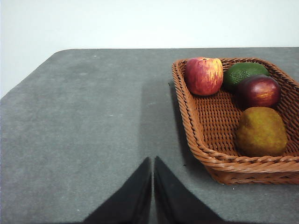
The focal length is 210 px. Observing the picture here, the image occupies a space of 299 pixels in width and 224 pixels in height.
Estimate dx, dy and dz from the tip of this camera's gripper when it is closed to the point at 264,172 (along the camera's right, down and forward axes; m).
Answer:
(0.101, 0.026, 0.074)

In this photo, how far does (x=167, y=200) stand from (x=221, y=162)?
0.14m

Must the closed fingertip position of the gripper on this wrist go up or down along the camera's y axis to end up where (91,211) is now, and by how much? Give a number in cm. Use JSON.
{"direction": "down", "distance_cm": 7.4}

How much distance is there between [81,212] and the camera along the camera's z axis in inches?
8.72

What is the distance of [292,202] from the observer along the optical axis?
231 millimetres

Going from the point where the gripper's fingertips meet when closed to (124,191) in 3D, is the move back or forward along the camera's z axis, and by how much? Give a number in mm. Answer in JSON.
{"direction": "back", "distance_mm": 39}

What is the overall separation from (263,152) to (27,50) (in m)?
0.73

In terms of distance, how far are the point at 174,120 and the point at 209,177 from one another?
0.12 meters

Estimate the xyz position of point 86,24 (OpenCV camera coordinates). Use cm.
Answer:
(-20.3, -26.9, 65.2)

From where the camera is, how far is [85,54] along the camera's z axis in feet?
2.15

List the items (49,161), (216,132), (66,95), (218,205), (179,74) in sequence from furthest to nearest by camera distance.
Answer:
(66,95) → (179,74) → (216,132) → (49,161) → (218,205)

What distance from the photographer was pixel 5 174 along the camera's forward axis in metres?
0.26

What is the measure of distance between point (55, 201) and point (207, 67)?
29.7cm

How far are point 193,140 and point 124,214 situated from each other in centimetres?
16.2

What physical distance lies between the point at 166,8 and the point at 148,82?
0.948 ft

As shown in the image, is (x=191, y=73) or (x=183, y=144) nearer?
(x=183, y=144)

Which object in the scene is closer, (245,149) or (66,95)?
(245,149)

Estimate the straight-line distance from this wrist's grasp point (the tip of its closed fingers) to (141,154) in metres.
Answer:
0.17

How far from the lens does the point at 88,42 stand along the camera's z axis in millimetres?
681

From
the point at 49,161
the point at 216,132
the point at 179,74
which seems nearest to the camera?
the point at 49,161

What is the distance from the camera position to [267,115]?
260mm

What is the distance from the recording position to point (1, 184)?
0.817 ft

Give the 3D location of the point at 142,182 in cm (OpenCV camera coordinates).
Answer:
(-0.5, 3.0, 9.2)

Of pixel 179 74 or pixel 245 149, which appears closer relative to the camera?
pixel 245 149

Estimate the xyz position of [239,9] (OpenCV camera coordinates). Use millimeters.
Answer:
(262, -314, 647)

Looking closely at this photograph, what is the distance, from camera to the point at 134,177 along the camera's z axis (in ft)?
0.32

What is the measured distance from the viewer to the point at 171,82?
487 mm
